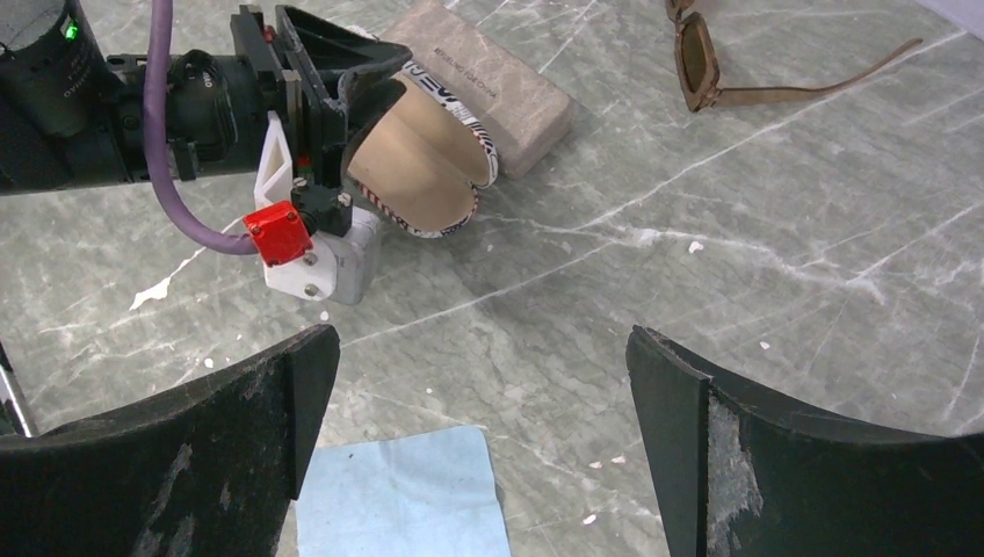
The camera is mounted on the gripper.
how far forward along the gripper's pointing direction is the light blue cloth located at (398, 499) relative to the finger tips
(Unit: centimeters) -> Roughly 1.6 centimeters ahead of the tips.
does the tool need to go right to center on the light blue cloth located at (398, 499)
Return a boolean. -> false
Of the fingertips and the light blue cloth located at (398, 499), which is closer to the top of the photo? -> The fingertips are closer to the top edge than the light blue cloth located at (398, 499).
